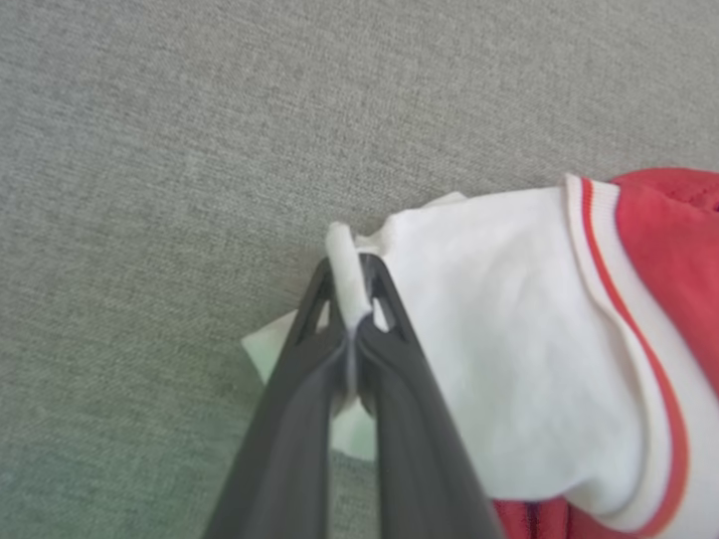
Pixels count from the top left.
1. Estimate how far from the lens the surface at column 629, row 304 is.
12.4cm.
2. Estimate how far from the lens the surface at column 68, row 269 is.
11.2cm.
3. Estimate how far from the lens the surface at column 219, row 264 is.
12.3cm.
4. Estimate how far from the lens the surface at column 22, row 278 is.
10.9cm.
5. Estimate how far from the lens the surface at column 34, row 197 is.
11.2cm.
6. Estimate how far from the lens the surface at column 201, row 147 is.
12.6cm.
